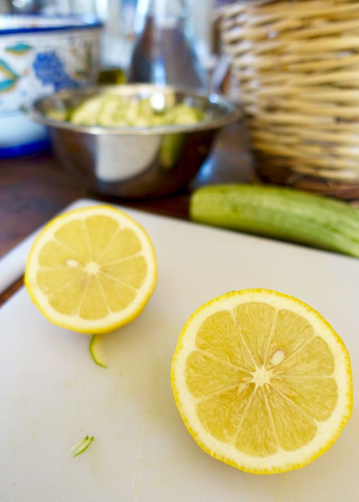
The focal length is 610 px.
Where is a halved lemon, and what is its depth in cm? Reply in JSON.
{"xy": [261, 381], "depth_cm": 20.6}
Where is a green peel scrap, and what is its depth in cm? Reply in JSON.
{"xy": [97, 350], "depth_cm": 23.9}
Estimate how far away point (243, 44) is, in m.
0.304
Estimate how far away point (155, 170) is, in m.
0.317
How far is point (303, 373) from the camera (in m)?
0.206
